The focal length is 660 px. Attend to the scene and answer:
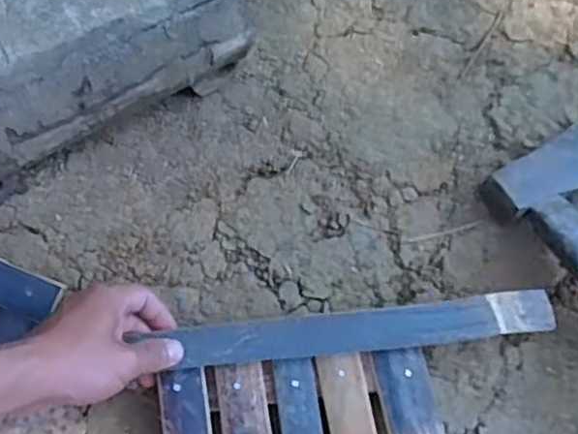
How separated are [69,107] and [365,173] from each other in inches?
10.46

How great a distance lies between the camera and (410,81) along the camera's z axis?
2.125 ft

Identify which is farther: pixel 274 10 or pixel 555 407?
pixel 274 10

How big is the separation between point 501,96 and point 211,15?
28.9cm

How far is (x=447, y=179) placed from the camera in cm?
62.0

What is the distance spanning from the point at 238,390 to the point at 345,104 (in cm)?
27.9

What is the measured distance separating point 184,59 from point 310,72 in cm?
14.8

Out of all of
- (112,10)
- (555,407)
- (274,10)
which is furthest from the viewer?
(274,10)

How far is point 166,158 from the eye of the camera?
0.583m

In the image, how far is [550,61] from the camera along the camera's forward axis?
2.232 feet

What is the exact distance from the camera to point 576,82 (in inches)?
26.51

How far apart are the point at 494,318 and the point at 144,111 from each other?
1.087 feet

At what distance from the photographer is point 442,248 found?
602mm

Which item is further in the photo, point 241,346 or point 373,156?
point 373,156

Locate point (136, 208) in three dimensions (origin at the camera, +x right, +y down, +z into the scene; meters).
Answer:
(-0.133, -0.007, 0.562)

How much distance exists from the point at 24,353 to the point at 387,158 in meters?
0.359

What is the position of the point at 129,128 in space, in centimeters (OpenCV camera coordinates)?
(-14.5, -8.0, 58.2)

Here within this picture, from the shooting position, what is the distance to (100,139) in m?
0.573

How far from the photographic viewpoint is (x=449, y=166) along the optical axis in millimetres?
624

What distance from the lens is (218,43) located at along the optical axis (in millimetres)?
538

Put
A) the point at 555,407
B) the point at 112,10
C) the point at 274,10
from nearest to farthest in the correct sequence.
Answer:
the point at 112,10
the point at 555,407
the point at 274,10

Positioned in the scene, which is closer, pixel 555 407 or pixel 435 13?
pixel 555 407

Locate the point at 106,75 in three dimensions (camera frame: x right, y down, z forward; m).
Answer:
(-0.143, -0.111, 0.496)
